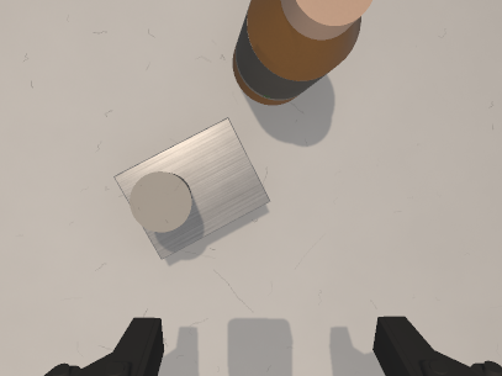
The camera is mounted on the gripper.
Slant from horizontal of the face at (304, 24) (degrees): 90 deg
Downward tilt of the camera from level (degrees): 81 deg
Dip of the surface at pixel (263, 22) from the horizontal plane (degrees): 62 deg
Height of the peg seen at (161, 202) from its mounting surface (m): 0.04 metres
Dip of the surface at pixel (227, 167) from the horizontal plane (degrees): 0 deg
